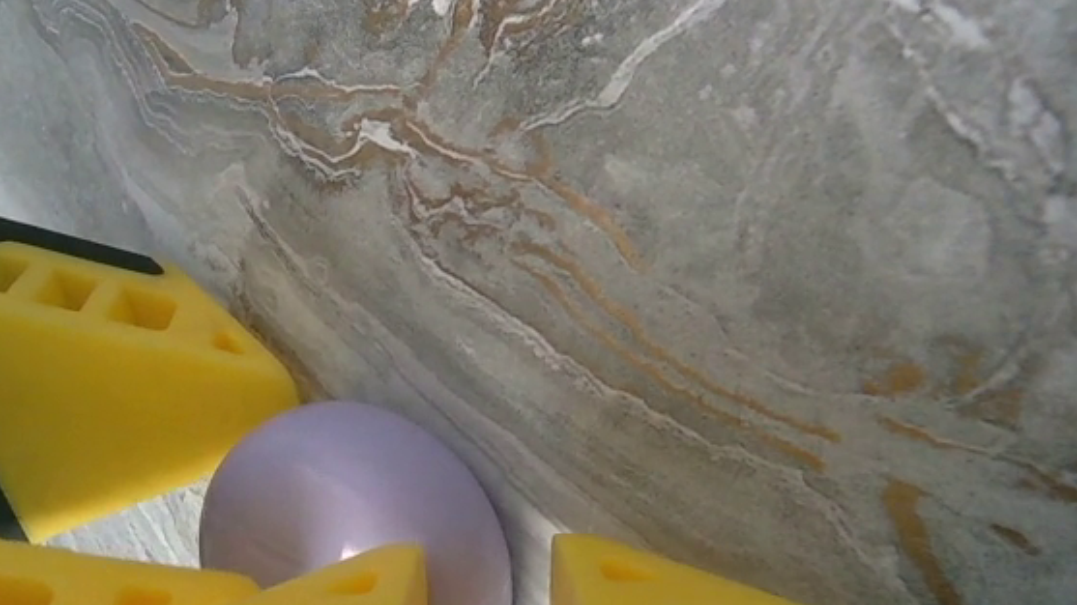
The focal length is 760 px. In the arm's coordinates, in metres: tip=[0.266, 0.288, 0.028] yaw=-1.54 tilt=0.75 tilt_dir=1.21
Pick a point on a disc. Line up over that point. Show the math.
Disc: pixel (345, 499)
Going straight down, the gripper lands at: (547, 533)
Gap right in the image ≈ -0.019 m
Gap up in the image ≈ 0.007 m
Image right, in the arm's axes = (cos(yaw), sin(yaw)) = (cos(-1.54), sin(-1.54)) = (0.031, -1.000)
Image up, in the arm's axes = (-sin(yaw), cos(yaw)) = (1.000, 0.031)
Move = gap right * image right + gap up * image up = -0.019 * (0.031, -1.000) + 0.007 * (1.000, 0.031) = (0.006, 0.019) m
New position = tip + move = (0.266, 0.288) + (0.006, 0.019) = (0.272, 0.307) m
Length of the move = sqrt(0.006^2 + 0.019^2) = 0.01992 m
Already lined up (within 0.02 m)? 0.01992 < 0.02, so yes
